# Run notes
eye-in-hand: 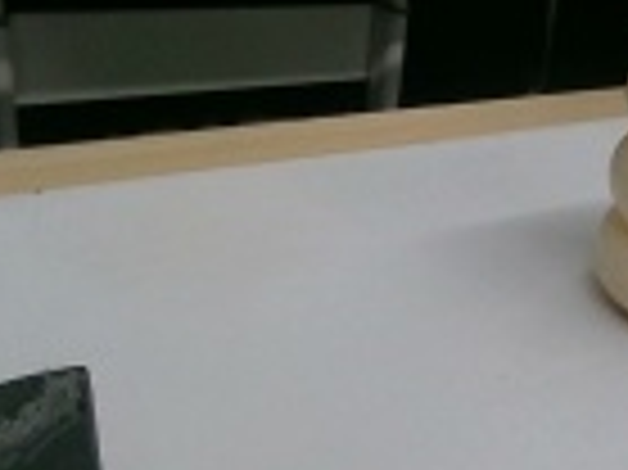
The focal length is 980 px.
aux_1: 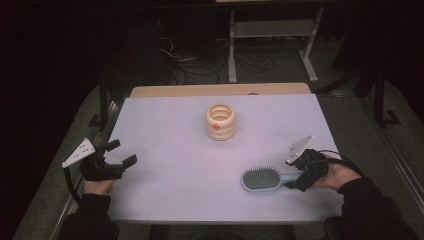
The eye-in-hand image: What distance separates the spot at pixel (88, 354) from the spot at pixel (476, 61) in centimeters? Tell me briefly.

It's about 237.9 centimeters.

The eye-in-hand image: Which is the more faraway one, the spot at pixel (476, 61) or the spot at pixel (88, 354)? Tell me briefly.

the spot at pixel (476, 61)

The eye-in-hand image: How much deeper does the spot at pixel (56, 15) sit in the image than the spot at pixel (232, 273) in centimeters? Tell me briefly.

It's 133.0 centimeters farther away.

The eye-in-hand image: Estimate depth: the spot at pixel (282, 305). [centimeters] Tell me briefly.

Somewhere near 36.3 centimeters.

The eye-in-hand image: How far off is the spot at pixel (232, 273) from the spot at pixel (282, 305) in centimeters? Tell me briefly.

They're about 3.0 centimeters apart.

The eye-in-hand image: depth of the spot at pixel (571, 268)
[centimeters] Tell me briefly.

Roughly 40.7 centimeters.

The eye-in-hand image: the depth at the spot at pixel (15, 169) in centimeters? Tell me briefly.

Close to 50.3 centimeters.

